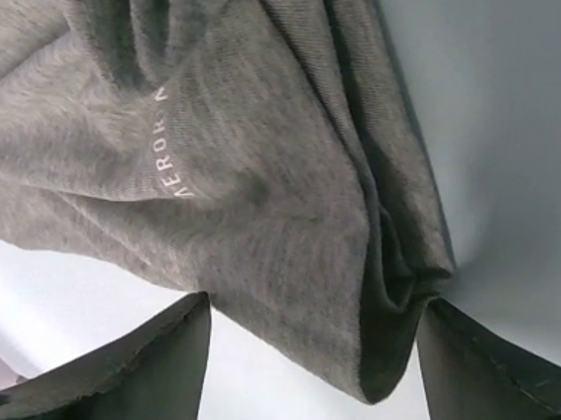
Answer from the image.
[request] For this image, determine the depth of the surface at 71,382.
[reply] Approx. 81 millimeters
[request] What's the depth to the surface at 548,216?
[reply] Approx. 118 millimeters
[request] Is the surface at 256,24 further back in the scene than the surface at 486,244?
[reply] No
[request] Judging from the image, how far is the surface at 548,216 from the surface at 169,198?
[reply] Approx. 94 millimeters
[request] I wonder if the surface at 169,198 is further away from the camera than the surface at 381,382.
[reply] Yes
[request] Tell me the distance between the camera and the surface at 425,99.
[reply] Approx. 115 millimeters
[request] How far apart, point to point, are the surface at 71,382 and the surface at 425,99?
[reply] Approx. 80 millimeters
